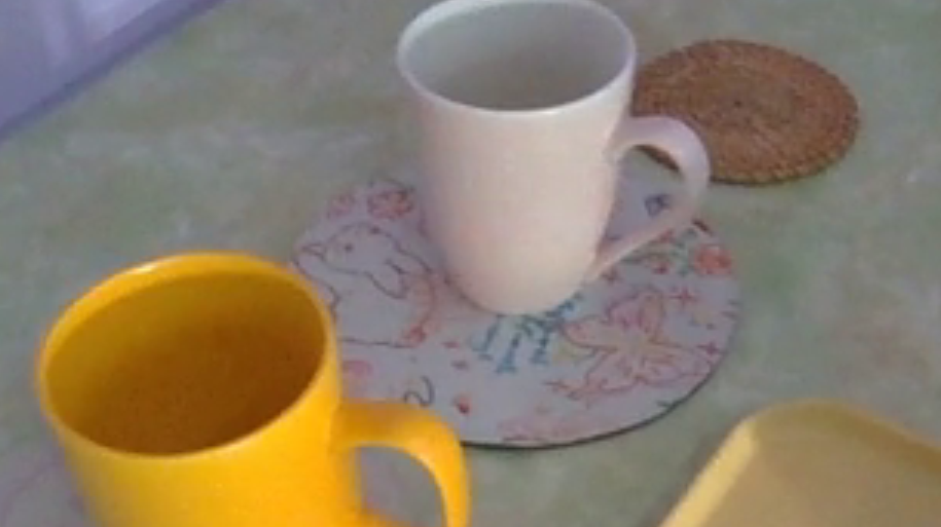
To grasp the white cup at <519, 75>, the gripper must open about 87 mm.
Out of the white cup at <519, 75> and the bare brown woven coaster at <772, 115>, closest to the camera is the white cup.
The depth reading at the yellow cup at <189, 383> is 375 mm.
